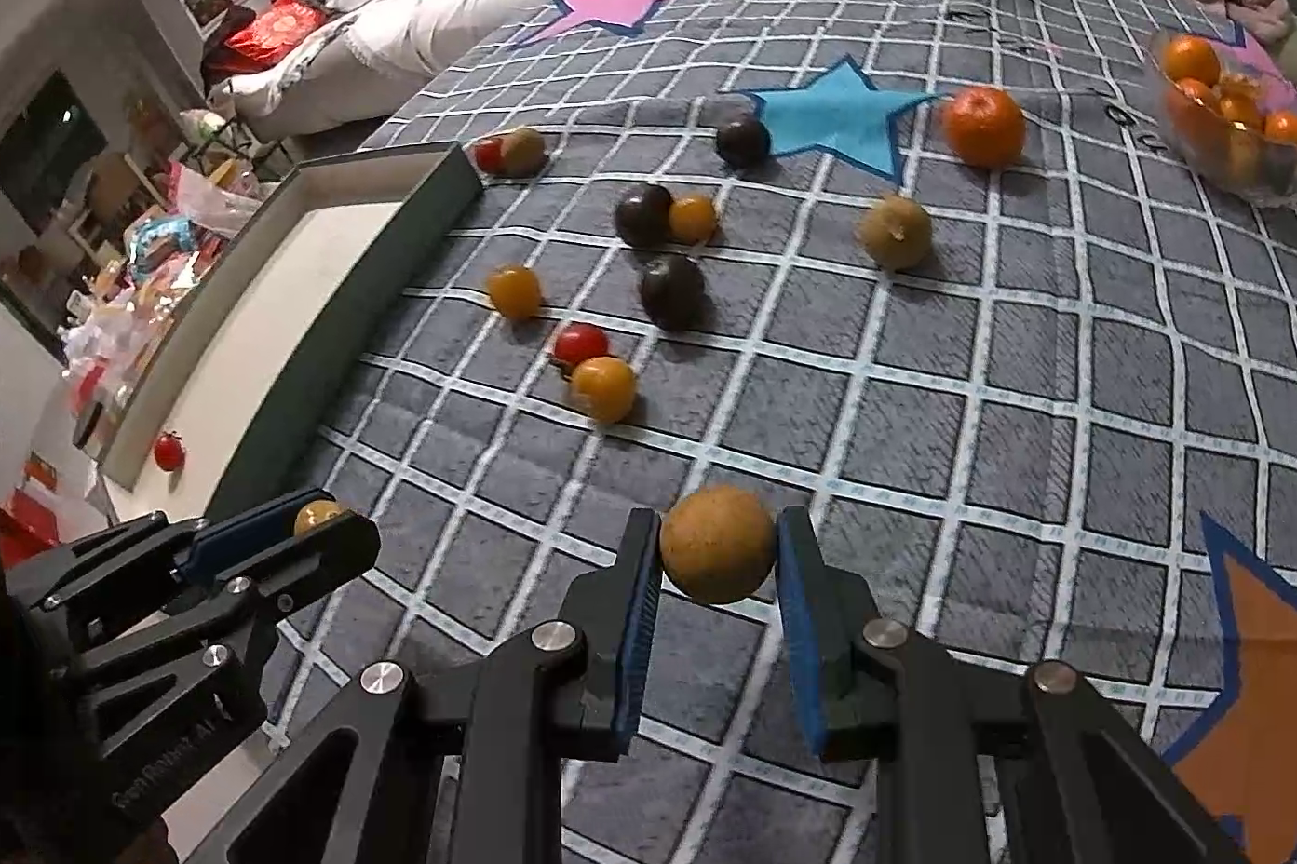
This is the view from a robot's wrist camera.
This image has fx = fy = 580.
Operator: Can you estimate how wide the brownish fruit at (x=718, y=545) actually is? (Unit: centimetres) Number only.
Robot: 2
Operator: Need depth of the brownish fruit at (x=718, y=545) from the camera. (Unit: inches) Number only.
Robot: 4
